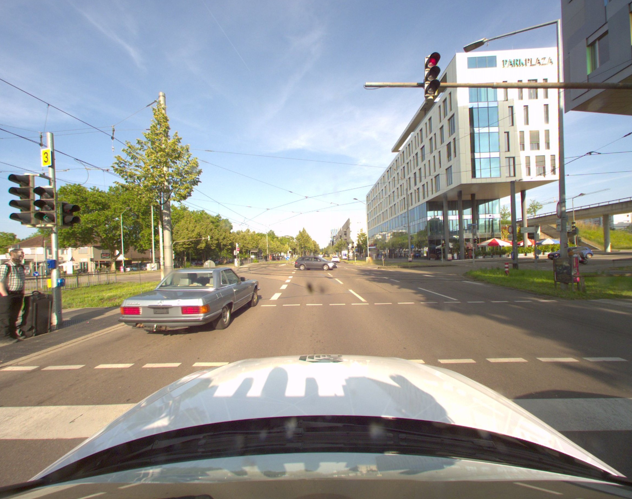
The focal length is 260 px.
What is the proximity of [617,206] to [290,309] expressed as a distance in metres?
52.0

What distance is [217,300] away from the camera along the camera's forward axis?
17.3 ft

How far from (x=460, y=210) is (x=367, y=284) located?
34.8 metres

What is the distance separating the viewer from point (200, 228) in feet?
216

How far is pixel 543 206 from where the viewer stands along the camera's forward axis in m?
58.4

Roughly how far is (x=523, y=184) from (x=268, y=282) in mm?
41659

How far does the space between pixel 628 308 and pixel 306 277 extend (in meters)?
14.7

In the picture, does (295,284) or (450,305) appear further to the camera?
(295,284)

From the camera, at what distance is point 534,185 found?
39.2m

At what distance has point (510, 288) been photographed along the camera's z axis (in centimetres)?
1035

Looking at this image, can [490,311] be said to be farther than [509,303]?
No

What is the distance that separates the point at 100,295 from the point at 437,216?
162ft

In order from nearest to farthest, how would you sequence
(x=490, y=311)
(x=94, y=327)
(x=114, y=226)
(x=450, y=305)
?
(x=94, y=327) → (x=490, y=311) → (x=450, y=305) → (x=114, y=226)

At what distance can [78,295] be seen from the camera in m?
12.9

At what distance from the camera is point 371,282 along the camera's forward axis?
13765 mm

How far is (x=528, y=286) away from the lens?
10.2m

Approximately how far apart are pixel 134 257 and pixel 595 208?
9961 cm

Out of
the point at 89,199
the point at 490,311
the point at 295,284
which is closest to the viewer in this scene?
the point at 490,311

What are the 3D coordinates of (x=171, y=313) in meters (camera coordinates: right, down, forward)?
(-2.48, 1.09, 4.52)

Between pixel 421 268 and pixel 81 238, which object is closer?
pixel 421 268

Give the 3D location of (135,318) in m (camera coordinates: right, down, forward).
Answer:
(-3.10, 1.19, 4.55)

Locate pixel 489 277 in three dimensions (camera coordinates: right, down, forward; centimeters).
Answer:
(905, 144, 1371)

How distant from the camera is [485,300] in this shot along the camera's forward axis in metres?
8.17
